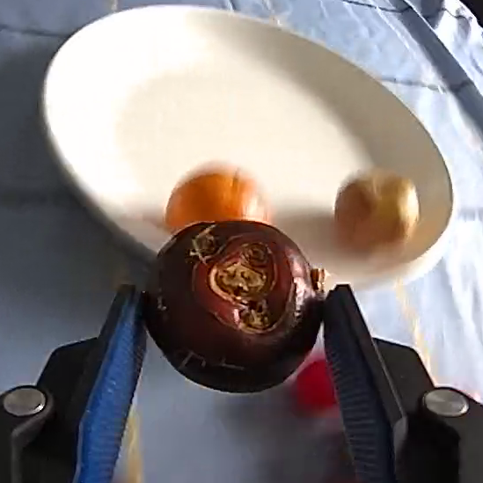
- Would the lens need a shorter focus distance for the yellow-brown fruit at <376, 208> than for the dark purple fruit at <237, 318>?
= no
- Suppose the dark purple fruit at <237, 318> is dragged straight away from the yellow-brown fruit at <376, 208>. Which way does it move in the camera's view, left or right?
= left
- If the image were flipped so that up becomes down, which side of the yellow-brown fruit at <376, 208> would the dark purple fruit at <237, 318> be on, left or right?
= left
